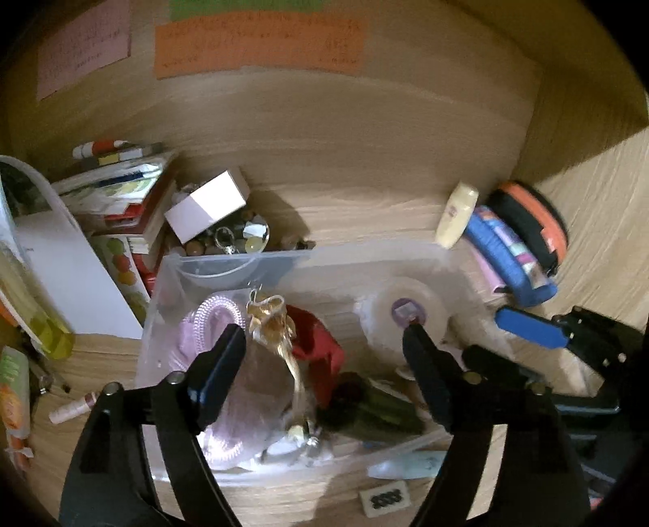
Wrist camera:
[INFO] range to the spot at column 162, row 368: 12 cm
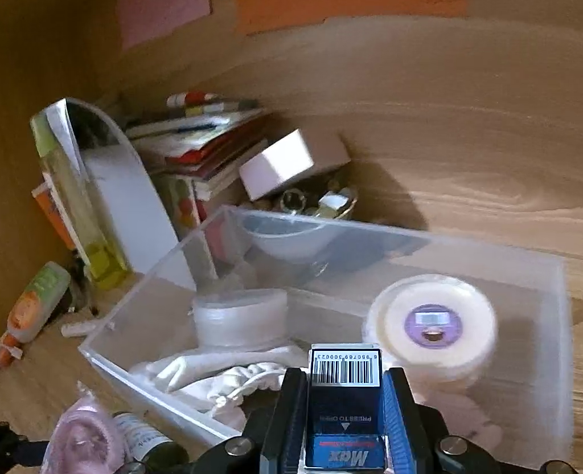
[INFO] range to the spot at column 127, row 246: 37 cm
